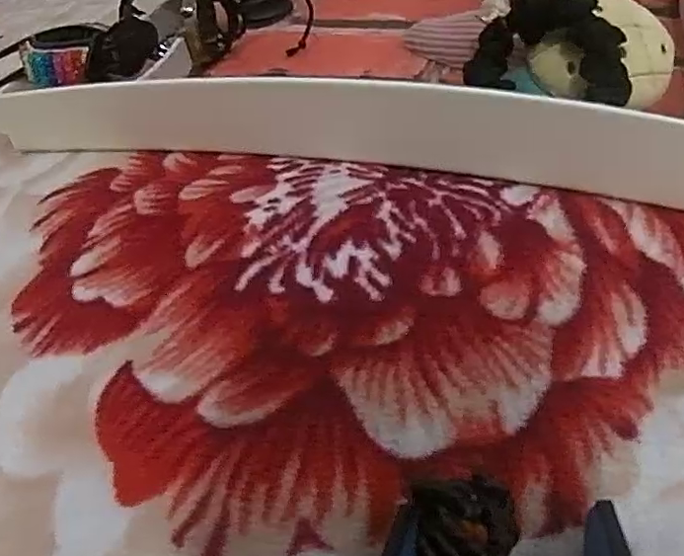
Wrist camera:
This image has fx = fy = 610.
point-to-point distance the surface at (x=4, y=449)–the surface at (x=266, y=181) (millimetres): 125
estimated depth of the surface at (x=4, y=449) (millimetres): 154
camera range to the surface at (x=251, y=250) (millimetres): 193
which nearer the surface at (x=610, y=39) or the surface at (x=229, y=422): surface at (x=229, y=422)
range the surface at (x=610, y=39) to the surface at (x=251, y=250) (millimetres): 140
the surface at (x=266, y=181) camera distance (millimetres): 216
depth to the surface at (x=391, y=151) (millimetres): 209
